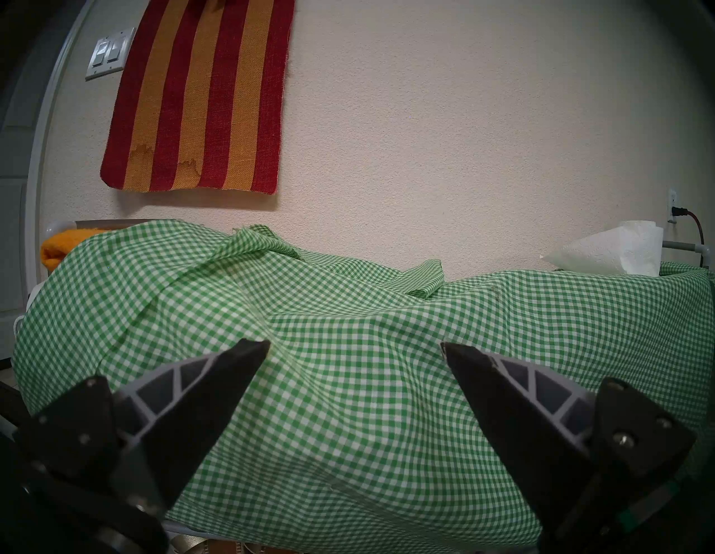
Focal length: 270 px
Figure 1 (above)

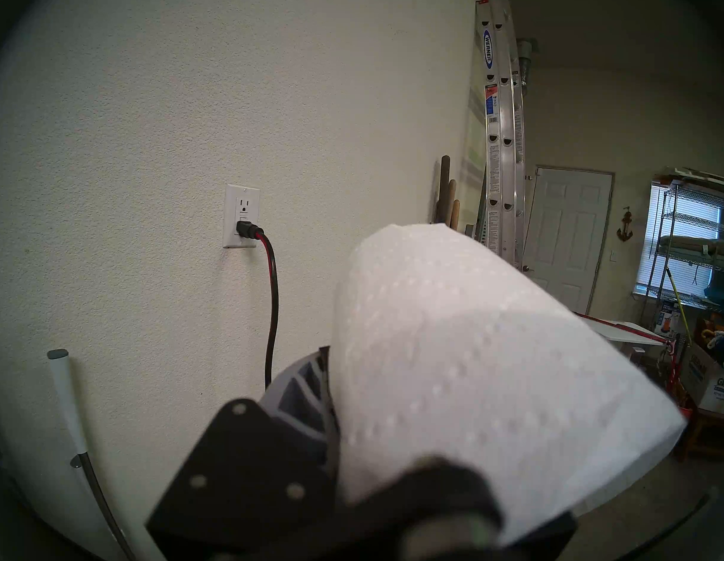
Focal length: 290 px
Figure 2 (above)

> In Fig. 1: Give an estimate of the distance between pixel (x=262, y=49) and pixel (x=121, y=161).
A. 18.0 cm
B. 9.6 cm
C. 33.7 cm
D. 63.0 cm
C. 33.7 cm
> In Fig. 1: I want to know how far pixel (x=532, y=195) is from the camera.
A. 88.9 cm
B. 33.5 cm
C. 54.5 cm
C. 54.5 cm
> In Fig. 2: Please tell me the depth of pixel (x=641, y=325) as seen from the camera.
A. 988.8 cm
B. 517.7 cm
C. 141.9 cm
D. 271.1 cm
D. 271.1 cm
